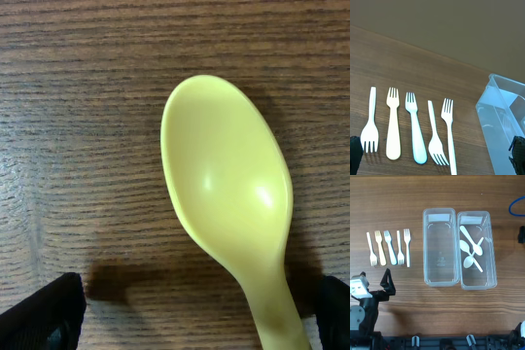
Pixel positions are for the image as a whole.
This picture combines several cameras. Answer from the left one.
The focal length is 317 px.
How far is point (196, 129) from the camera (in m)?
0.084
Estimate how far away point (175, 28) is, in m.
0.092
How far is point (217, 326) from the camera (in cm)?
10.0
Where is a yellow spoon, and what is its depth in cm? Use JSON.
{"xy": [226, 185], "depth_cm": 8.6}
